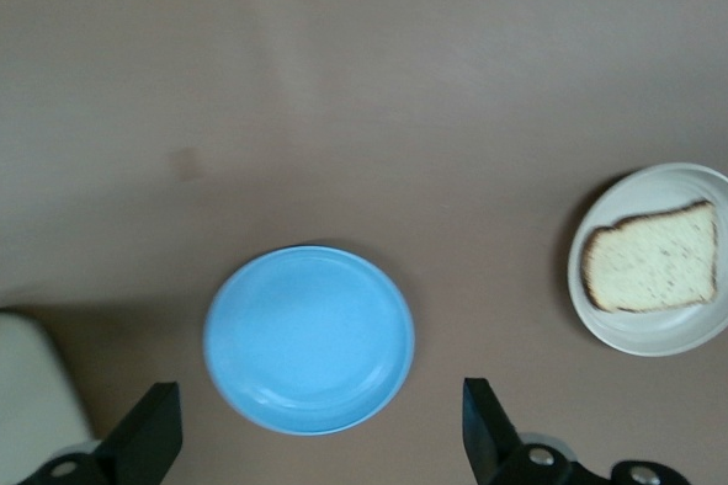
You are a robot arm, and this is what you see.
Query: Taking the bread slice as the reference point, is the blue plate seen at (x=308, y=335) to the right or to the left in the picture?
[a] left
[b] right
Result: [a]
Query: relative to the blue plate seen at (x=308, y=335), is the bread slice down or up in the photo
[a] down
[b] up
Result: [b]
